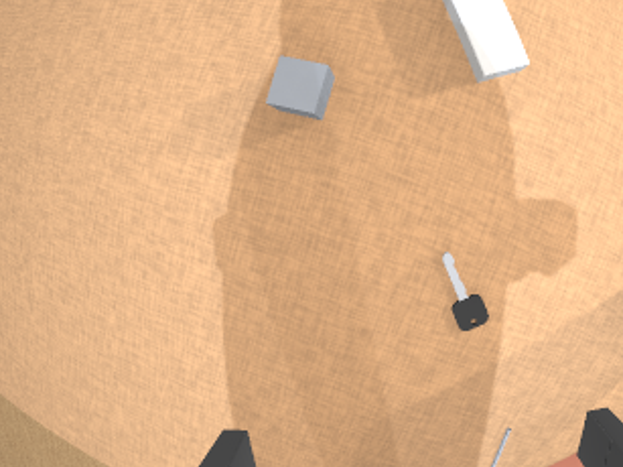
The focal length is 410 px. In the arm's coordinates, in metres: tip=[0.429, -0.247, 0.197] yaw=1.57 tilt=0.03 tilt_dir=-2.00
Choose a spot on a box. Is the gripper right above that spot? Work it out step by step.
Box: at (483, 25)
Spot straight below the gripper: (405, 305)
Gap right in the image ≈ 0.054 m
Gap up in the image ≈ 0.176 m
Image right, in the arm's axes = (cos(yaw), sin(yaw)) = (cos(1.57), sin(1.57)) = (0.001, 1.000)
Image up, in the arm's axes = (-sin(yaw), cos(yaw)) = (-1.000, 0.001)
Move = gap right * image right + gap up * image up = 0.054 * (0.001, 1.000) + 0.176 * (-1.000, 0.001) = (-0.176, 0.054) m
Goal = tip + move = (0.429, -0.247) + (-0.176, 0.054) = (0.253, -0.193) m
Distance to move = sqrt((-0.176)^2 + 0.054^2) = 0.184 m
Lined up (within 0.02 m)? 0.184 >= 0.02, so no
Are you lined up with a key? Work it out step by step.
Key: at (465, 303)
Spot straight below the gripper: (405, 305)
Gap right in the image ≈ 0.040 m
Gap up in the image ≈ 0.000 m
Image right, in the arm's axes = (cos(yaw), sin(yaw)) = (cos(1.57), sin(1.57)) = (0.001, 1.000)
Image up, in the arm's axes = (-sin(yaw), cos(yaw)) = (-1.000, 0.001)
Move = gap right * image right + gap up * image up = 0.040 * (0.001, 1.000) + 0.000 * (-1.000, 0.001) = (0.000, 0.040) m
Goal = tip + move = (0.429, -0.247) + (0.000, 0.040) = (0.429, -0.207) m
Distance to move = sqrt(0.000^2 + 0.040^2) = 0.040 m
Lined up (within 0.02 m)? 0.040 >= 0.02, so no
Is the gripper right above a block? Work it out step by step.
Block: at (301, 88)
Spot straight below the gripper: (405, 305)
Gap right in the image ≈ -0.055 m
Gap up in the image ≈ 0.138 m
Image right, in the arm's axes = (cos(yaw), sin(yaw)) = (cos(1.57), sin(1.57)) = (0.001, 1.000)
Image up, in the arm's axes = (-sin(yaw), cos(yaw)) = (-1.000, 0.001)
Move = gap right * image right + gap up * image up = -0.055 * (0.001, 1.000) + 0.138 * (-1.000, 0.001) = (-0.138, -0.055) m
Goal = tip + move = (0.429, -0.247) + (-0.138, -0.055) = (0.291, -0.302) m
Distance to move = sqrt((-0.138)^2 + (-0.055)^2) = 0.149 m
Lined up (within 0.02 m)? 0.149 >= 0.02, so no
